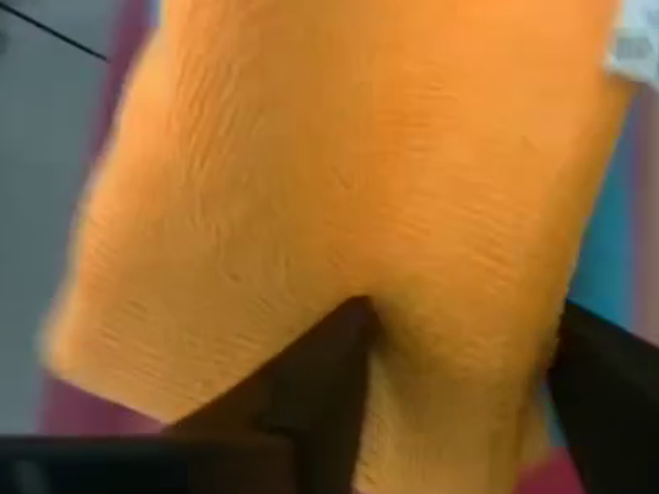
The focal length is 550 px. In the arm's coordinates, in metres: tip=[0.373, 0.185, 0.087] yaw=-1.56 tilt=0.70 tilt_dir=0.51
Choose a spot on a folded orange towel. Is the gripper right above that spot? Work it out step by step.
Folded orange towel: at (369, 156)
Where the gripper would land: (458, 323)
Offset right in the picture ≈ -0.009 m
Offset up in the picture ≈ 0.028 m
Picture right, in the arm's axes = (cos(yaw), sin(yaw)) = (cos(-1.56), sin(-1.56)) = (0.011, -1.000)
Picture up, in the arm's axes = (-sin(yaw), cos(yaw)) = (1.000, 0.011)
Move = offset right × picture right + offset up × picture up = -0.009 × (0.011, -1.000) + 0.028 × (1.000, 0.011) = (0.028, 0.009) m
Target = tip + move = (0.373, 0.185) + (0.028, 0.009) = (0.401, 0.194) m
Length of the move = √(0.028² + 0.009²) = 0.029 m
Lined up (within 0.02 m)? 0.029 ≥ 0.02, so no
